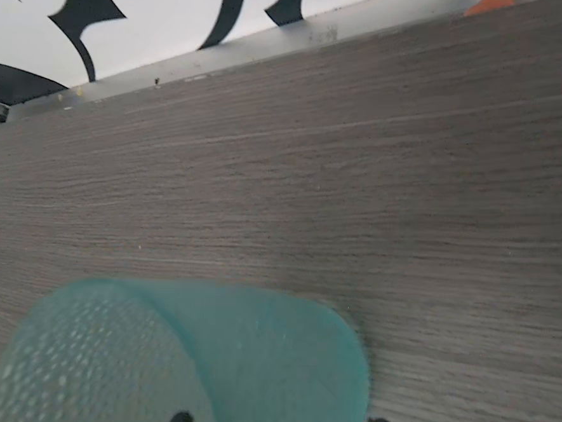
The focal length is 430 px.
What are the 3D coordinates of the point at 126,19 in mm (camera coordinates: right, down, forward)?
(-105, -122, 291)

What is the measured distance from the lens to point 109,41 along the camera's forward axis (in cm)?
32.3

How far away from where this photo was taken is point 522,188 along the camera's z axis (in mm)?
150

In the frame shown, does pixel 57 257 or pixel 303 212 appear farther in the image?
pixel 57 257

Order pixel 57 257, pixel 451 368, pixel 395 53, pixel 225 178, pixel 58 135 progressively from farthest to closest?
pixel 58 135, pixel 57 257, pixel 225 178, pixel 395 53, pixel 451 368

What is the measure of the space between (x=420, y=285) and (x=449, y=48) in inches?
3.65

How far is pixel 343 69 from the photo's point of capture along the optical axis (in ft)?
0.672

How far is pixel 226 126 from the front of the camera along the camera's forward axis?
0.814 ft

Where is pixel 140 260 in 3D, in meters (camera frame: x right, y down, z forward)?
(-0.088, 0.028, 0.274)

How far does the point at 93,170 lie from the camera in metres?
0.326

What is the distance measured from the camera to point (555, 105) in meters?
0.149

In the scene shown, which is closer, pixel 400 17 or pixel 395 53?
pixel 395 53

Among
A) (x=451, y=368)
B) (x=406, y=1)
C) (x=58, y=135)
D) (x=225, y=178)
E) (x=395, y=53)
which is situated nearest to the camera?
(x=451, y=368)

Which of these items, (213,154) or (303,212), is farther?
(213,154)

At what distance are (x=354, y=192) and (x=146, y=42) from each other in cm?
20.9

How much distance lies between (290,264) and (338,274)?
1.04 inches

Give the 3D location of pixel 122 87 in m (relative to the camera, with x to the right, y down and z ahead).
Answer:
(-0.123, -0.090, 0.335)

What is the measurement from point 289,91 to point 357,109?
44mm

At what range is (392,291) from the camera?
0.172m

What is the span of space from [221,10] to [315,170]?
12.7cm

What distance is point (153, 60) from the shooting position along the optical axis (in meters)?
0.332

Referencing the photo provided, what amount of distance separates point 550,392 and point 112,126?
30.3cm

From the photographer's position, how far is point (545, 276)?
0.463 feet
